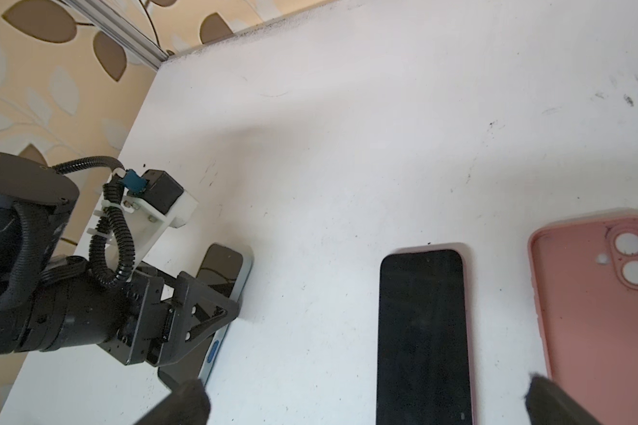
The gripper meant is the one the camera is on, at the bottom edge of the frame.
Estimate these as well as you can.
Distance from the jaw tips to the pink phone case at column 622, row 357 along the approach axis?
7.5 cm
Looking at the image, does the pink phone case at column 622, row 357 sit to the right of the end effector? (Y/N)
Y
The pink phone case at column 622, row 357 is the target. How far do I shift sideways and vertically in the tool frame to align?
15.3 cm to the right / 6.8 cm down
